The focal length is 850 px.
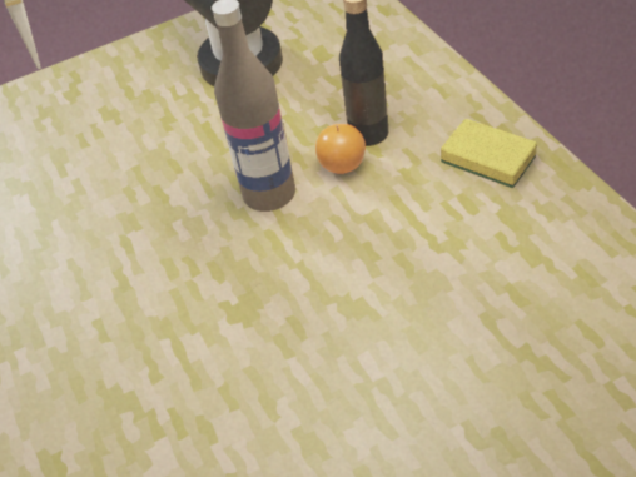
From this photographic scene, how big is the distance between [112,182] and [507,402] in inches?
25.67

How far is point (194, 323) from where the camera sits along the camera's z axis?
105.3 centimetres

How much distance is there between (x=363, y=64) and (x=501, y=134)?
21.7 cm

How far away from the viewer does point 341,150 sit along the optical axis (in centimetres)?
114.9

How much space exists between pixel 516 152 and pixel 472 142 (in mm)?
62

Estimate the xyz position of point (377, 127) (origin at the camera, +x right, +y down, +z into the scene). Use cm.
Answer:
(8.4, -15.8, 120.4)

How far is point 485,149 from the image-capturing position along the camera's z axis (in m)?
1.15

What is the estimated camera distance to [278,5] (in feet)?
4.90

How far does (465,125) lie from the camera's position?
119.0 centimetres

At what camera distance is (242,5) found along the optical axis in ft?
4.11

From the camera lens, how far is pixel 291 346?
3.322ft

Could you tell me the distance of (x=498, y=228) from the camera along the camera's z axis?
3.589 feet

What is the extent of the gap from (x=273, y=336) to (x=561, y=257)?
369 mm

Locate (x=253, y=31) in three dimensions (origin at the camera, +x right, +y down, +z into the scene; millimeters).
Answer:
(-98, -313, 1293)
